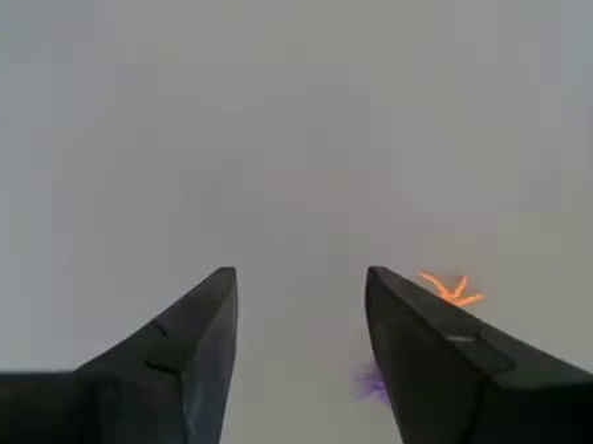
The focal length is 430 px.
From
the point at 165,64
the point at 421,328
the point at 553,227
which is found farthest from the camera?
the point at 553,227

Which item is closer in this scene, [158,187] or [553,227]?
[158,187]

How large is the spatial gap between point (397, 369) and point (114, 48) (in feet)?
0.432

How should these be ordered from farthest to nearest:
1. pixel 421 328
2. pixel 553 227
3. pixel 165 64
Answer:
1. pixel 553 227
2. pixel 165 64
3. pixel 421 328

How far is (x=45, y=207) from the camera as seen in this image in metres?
0.145

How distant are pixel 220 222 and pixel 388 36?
88 mm

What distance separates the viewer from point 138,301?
0.507 ft

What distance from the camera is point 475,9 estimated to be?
0.508 ft

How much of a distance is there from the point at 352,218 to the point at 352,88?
1.82 inches

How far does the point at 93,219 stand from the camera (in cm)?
14.8

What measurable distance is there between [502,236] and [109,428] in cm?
16.3

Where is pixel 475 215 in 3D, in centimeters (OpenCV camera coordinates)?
(6.7, -0.3, 16.6)

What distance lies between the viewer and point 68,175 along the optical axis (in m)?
0.145

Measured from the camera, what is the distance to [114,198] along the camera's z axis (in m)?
0.148

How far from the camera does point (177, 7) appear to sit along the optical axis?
142 mm

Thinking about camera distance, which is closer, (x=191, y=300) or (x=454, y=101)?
(x=191, y=300)

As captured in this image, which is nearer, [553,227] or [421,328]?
[421,328]

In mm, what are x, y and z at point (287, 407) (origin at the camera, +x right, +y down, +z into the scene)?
(-4, 72, 168)

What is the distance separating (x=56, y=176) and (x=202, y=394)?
0.114 meters

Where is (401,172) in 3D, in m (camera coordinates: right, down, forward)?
(0.038, -0.018, 0.160)

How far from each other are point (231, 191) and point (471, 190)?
8.9 centimetres

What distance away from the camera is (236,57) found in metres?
0.147

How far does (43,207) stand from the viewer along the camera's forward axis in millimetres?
145
